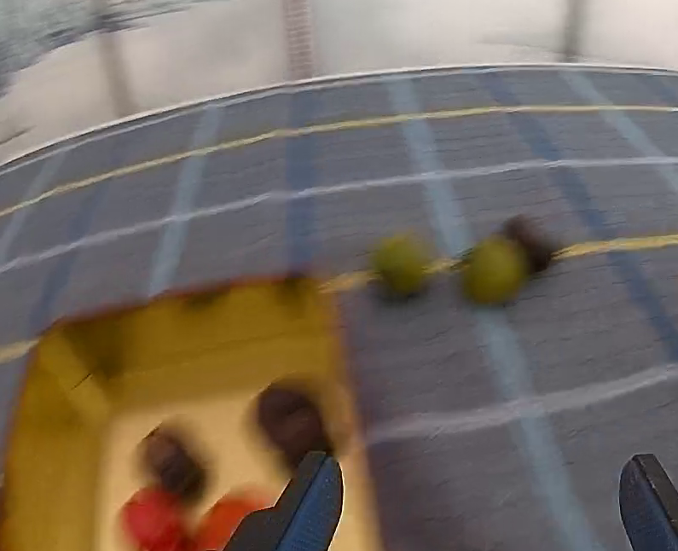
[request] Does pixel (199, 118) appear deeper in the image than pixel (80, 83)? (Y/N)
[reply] N
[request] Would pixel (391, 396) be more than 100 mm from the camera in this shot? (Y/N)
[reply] Y
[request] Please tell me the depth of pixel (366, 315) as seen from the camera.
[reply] approx. 303 mm
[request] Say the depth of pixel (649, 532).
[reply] approx. 77 mm
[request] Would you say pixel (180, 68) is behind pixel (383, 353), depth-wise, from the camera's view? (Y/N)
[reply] Y
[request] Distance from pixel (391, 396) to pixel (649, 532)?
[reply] approx. 185 mm
